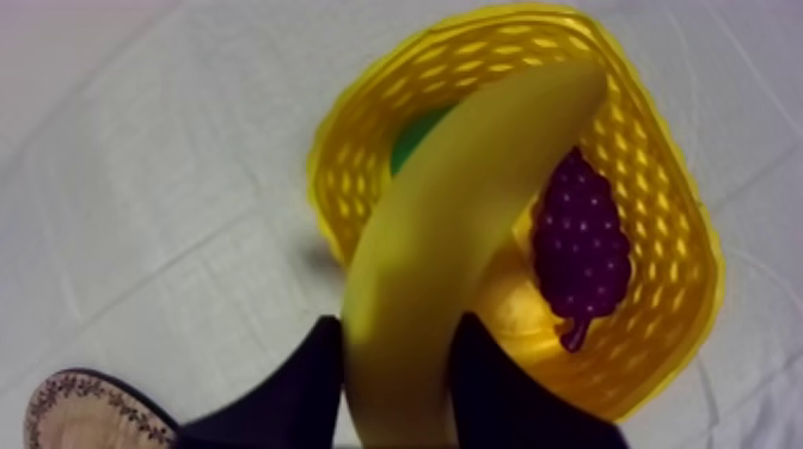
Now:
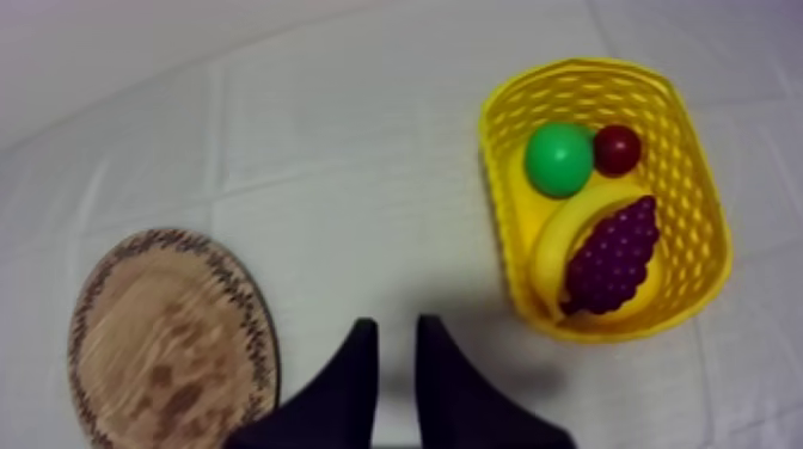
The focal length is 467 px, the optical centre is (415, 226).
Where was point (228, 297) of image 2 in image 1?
[148, 433]
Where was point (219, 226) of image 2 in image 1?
[103, 356]
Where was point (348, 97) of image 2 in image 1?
[163, 153]
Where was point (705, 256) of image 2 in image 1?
[681, 255]
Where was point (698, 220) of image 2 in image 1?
[666, 209]
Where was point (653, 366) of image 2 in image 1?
hidden
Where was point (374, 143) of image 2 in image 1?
[213, 206]
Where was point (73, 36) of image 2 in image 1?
out of view
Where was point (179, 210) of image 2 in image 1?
[61, 348]
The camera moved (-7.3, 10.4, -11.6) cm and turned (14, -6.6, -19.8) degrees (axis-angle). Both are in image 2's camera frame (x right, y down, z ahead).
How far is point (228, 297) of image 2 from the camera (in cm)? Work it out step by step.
Same point in image 1: (148, 433)
Lens distortion: too large to triangulate
Depth ≈ 42.8 cm
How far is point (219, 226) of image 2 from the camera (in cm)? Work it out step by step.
Same point in image 1: (103, 356)
Lens distortion: too large to triangulate
Depth ≈ 46.1 cm
